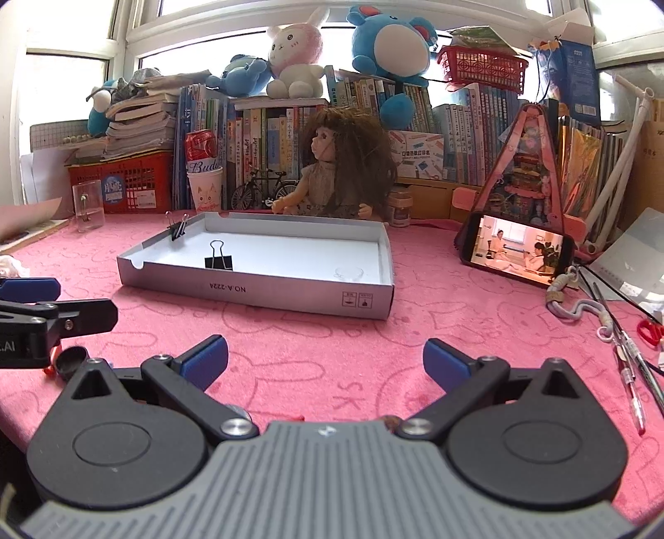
Between the white tray near (x=290, y=292) and the surface at (x=594, y=277), the greater distance from the camera belongs to the surface at (x=594, y=277).
The range from the camera to the surface at (x=506, y=153) is 366 millimeters.
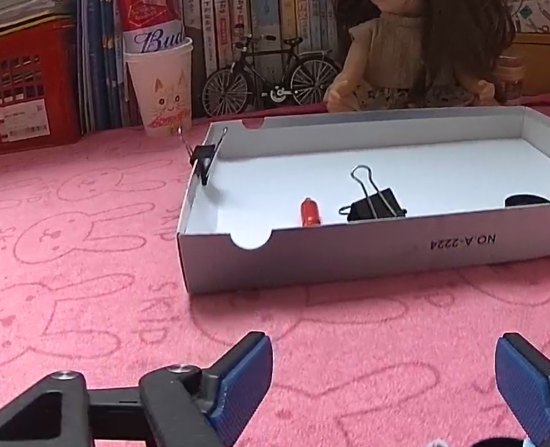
Between the shallow white box tray near (x=426, y=243) and the doll near (x=419, y=21), the greater distance from the camera belongs to the doll.
The range from the camera to the surface at (x=141, y=348) is 244 millimeters.
